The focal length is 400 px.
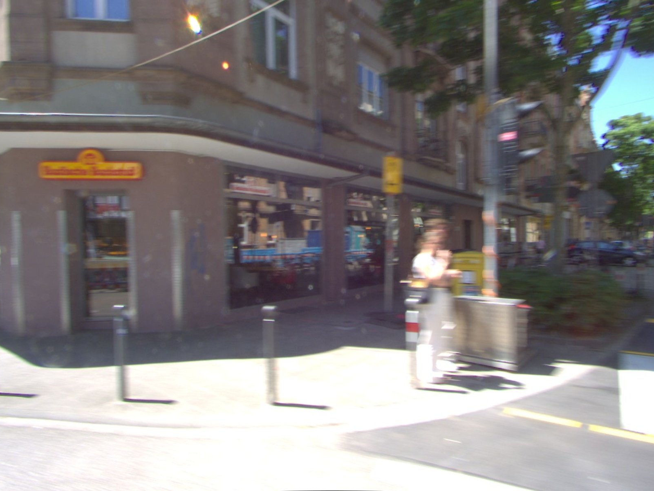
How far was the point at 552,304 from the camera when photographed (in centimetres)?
652

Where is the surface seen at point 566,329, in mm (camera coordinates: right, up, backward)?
(4174, -1402, -6923)

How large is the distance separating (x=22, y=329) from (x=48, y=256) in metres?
1.22

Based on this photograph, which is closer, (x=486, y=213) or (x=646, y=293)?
(x=646, y=293)

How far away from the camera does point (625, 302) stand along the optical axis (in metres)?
10.1

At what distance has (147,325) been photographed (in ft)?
22.8

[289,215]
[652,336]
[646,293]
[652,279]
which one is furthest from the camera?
[652,279]

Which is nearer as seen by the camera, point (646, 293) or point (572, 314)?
point (572, 314)

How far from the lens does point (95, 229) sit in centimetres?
1547

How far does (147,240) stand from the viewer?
6938mm

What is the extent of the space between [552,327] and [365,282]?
752 centimetres

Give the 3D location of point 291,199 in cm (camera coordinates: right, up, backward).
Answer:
(-90, 113, -1023)

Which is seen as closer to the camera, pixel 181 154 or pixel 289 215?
pixel 181 154

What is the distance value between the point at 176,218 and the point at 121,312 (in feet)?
5.95

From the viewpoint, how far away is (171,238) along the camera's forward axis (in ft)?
23.5

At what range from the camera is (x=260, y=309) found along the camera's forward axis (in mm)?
8719

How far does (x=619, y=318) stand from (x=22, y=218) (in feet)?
37.8

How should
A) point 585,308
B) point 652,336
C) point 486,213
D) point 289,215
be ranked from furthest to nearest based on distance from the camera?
point 486,213, point 289,215, point 585,308, point 652,336

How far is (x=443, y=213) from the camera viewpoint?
17.3 meters

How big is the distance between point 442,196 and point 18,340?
12607 mm

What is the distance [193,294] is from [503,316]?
222 inches

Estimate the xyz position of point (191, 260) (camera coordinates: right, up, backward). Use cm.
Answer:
(-254, -28, -750)

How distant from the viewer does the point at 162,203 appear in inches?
278
